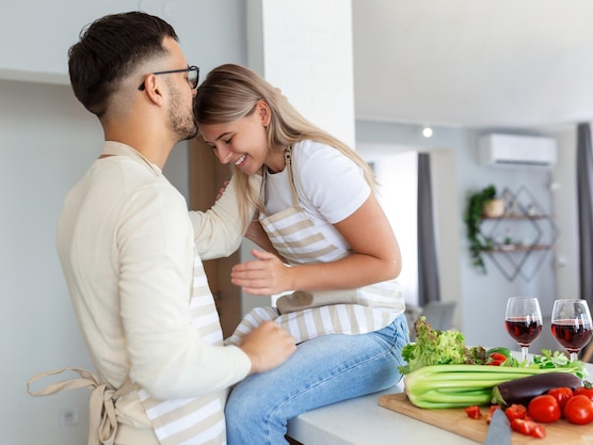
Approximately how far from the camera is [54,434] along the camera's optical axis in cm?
397

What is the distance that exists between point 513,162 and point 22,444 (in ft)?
19.5

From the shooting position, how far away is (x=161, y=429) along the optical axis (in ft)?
4.39

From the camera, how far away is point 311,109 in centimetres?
301

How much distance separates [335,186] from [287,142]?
0.68 feet

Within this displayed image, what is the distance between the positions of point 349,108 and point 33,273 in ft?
6.99

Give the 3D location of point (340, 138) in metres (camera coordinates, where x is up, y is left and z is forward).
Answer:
(0.38, -0.20, 3.08)

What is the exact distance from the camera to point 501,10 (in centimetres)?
388

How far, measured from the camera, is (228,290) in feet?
12.4

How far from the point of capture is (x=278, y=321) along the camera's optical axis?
1665mm

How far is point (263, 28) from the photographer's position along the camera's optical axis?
2954 mm

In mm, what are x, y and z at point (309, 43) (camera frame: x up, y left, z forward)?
(799, -60, 3017)

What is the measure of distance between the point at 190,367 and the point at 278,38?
209cm

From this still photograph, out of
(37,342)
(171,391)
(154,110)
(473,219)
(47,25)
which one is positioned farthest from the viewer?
(473,219)

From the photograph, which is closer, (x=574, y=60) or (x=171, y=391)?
(x=171, y=391)

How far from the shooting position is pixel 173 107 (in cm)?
143

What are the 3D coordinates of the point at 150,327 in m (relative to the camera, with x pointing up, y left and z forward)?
(-0.18, 0.25, 1.15)

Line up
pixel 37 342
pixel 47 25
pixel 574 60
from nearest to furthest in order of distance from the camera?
pixel 47 25
pixel 37 342
pixel 574 60

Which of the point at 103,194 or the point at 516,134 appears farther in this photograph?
the point at 516,134

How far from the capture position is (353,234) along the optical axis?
5.01 feet

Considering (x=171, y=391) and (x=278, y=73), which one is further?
(x=278, y=73)

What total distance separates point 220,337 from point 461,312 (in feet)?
21.0

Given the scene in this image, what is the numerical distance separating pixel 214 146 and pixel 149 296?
0.66 m
